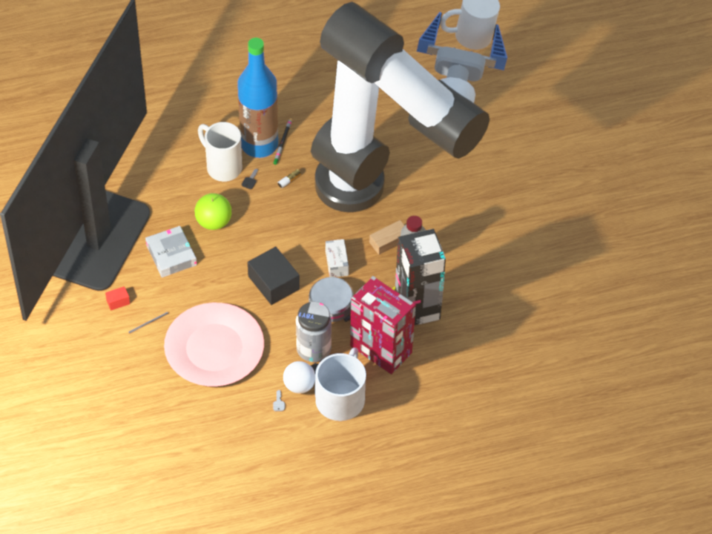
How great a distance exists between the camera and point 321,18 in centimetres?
430.5

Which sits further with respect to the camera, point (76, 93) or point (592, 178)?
point (592, 178)

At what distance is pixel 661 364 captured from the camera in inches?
150.58

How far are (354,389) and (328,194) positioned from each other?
429mm

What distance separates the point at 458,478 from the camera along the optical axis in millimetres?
3679

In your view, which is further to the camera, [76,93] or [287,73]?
[287,73]

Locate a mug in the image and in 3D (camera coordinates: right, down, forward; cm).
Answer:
(340, 386), at (-2.8, 22.0, 378.2)

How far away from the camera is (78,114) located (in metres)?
3.68

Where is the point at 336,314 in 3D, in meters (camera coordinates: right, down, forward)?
(-0.037, 0.088, 3.842)

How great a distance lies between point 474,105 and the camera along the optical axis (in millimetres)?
3825

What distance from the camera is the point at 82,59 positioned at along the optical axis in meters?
4.23

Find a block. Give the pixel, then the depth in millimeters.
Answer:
(117, 298), 3857 millimeters

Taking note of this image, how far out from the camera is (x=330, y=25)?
12.147 ft

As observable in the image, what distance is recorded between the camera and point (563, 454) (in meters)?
3.71

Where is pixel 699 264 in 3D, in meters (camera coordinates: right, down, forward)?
(0.663, -0.005, 3.957)

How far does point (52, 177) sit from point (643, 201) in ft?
3.86

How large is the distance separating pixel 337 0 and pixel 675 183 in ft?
2.71

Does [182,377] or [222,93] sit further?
[222,93]

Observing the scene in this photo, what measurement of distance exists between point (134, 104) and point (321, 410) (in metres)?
0.71
